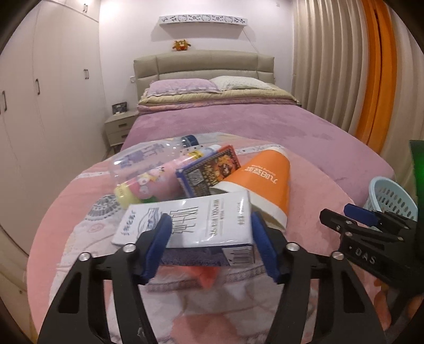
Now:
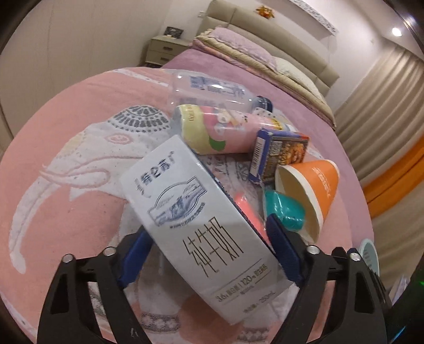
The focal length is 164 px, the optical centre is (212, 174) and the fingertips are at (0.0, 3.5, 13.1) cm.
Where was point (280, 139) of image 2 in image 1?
[194, 168]
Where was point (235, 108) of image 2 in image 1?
[160, 163]
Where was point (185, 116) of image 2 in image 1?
[118, 194]
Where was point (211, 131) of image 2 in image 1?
[138, 195]
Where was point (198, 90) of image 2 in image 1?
[127, 167]
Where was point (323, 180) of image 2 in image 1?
[260, 172]
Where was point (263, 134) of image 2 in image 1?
[177, 174]
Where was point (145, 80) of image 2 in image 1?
[98, 175]
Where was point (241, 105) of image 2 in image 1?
[167, 157]
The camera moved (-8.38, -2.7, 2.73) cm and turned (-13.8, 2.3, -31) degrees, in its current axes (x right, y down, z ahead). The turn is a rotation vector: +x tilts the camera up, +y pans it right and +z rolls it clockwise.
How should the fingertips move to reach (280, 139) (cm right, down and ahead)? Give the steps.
In image 1: (194, 168)
Lens distortion: small
Corrected for the turn = (194, 168) rotated by (13.8, -2.3, 31) degrees = (203, 118)
Parallax in x = 203 - 280 = -77 px
Pixels from centre = 203 - 212 = -9 px
Depth = (focal length · move right - pixels from centre · move ahead) / parallax = (164 · (-8.38) - (-9) · 2.73) / (-77) = (-1374.32 - (-24.57)) / (-77) = -1349.75 / (-77) = 17.5 cm
Right of the camera ≈ 7.9 cm
Down from the camera ≈ -4.0 cm
Offset = (right, down, depth) - fingertips = (7.9, -4.0, 17.5) - (0.0, 3.5, 13.1) = (7.9, -7.5, 4.4) cm
Is that point where the fingertips would close? no
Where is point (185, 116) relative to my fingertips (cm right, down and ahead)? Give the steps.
In image 1: (118, 194)
Lens distortion: too large to triangulate
Depth by eye ≈ 14.1 cm
Right of the camera ≈ -2.4 cm
Down from the camera ≈ -5.3 cm
Offset = (right, down, depth) - fingertips = (-2.4, -5.3, 14.1) - (0.0, 3.5, 13.1) = (-2.4, -8.8, 1.0) cm
Is that point where the fingertips would close? no
